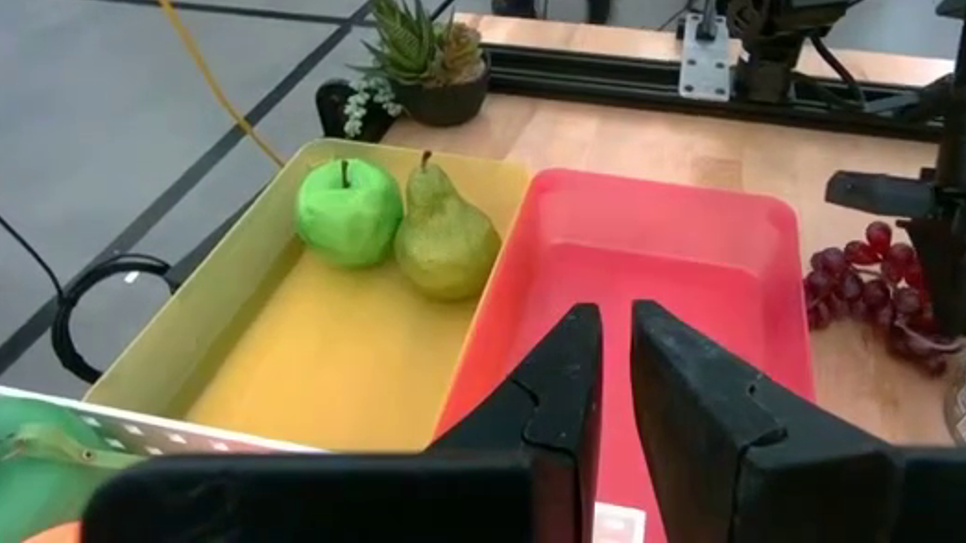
what in-plane offset gets the end effector aligned with the yellow plastic tray at <311, 338> in the wrist cam view
left by 7.0 in, then down by 6.4 in

Quick one: fingertip distance to the green apple at <350, 211>?
approximately 13.4 in

To grab the green pear at <444, 241>, do I steer left or right?
left

Along the approach direction, how far is the green pear at <444, 241> past the fingertips?
approximately 10.8 in

